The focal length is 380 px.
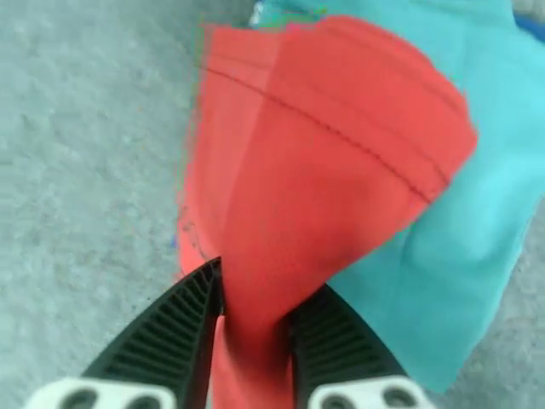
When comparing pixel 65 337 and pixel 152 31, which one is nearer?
pixel 152 31

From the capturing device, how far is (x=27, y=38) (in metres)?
0.25

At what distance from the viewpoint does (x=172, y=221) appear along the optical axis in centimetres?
24.5

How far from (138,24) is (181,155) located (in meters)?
0.08

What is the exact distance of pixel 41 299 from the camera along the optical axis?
0.28 metres

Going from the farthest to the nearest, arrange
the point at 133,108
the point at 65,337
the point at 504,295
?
1. the point at 65,337
2. the point at 133,108
3. the point at 504,295

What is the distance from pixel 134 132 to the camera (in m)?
0.24

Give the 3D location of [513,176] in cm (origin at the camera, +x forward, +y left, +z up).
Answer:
(17.9, -10.7, 1.3)

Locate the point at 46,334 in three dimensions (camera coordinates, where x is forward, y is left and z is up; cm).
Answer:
(28.4, 17.4, -9.5)

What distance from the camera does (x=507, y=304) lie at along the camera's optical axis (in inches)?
8.32

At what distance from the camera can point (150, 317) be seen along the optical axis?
98mm

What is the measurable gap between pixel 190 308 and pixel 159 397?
0.095 feet

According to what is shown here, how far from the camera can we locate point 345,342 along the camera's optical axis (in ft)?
0.30

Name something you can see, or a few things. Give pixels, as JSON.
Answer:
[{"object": "teal shirt", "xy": [476, 213]}, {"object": "red shirt", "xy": [324, 153]}]

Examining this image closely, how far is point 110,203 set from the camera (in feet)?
0.83

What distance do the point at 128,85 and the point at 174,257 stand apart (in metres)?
0.11

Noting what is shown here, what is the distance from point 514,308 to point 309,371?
0.579 feet
